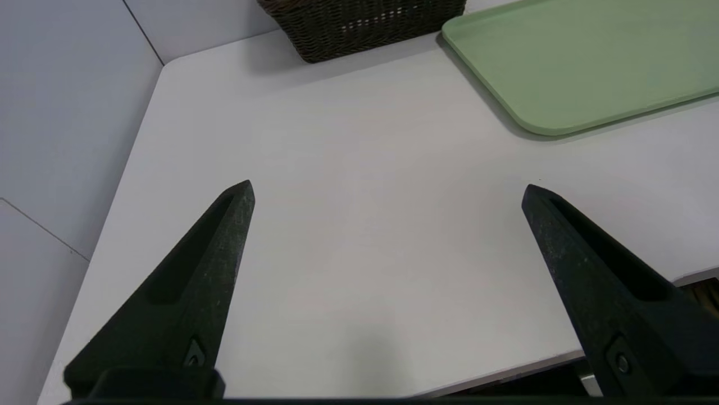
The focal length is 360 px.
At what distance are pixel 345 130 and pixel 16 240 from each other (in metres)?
0.300

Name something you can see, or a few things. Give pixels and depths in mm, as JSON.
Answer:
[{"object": "green tray", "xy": [590, 67], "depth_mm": 380}]

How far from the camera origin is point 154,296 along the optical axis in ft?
0.251

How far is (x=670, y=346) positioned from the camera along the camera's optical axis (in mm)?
64

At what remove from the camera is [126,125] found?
0.470 m

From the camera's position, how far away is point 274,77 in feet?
1.642

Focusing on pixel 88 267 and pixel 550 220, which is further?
pixel 88 267

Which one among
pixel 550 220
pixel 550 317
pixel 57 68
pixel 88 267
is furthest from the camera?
pixel 57 68

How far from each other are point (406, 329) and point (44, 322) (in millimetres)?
294

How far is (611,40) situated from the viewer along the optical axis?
0.407m

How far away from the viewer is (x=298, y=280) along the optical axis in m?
0.277

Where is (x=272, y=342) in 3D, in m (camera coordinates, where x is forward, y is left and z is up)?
(0.249, 0.060, -0.095)

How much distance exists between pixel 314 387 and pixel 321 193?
6.58 inches

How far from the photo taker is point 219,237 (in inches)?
3.68

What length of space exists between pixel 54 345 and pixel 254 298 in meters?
0.179

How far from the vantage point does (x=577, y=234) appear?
0.310 ft

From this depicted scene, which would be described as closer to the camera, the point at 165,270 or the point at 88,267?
the point at 165,270

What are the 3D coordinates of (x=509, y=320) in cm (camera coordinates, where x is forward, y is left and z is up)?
(22.9, -9.6, -7.4)
